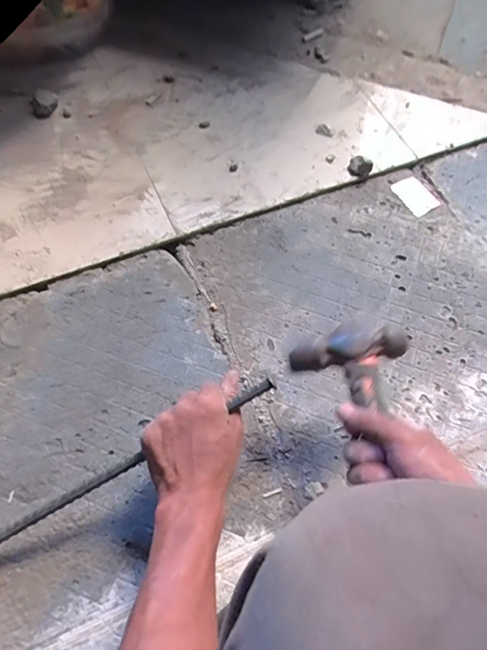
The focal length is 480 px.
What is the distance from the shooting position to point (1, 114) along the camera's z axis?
74.4 centimetres

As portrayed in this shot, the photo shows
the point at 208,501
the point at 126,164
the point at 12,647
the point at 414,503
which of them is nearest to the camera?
the point at 414,503

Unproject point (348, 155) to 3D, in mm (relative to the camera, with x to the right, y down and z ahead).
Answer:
(164, -263, 744)

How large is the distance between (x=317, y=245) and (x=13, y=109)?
52.1 centimetres

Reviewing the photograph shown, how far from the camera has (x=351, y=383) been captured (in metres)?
0.45

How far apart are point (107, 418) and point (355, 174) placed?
0.49 m

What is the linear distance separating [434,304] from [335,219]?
0.594ft

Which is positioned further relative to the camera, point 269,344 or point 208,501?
point 269,344

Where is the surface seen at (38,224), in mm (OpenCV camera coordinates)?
(-280, -138, 656)

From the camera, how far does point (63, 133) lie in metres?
0.74

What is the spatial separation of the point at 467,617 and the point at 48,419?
0.52 m

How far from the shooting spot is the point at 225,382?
48.8 centimetres

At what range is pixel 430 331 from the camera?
2.005 ft

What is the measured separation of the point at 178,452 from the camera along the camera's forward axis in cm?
42.8

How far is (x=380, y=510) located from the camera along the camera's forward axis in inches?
4.96

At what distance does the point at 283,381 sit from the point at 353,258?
0.687 feet

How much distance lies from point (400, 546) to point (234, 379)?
38.5 cm

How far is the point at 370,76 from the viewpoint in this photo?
0.85 metres

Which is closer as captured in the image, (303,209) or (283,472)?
(283,472)

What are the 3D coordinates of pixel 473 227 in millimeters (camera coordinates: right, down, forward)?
(332, -140, 692)

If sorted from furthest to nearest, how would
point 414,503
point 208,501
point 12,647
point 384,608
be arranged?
point 12,647
point 208,501
point 414,503
point 384,608

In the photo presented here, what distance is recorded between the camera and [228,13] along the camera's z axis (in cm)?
95.3

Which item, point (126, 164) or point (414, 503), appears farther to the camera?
point (126, 164)
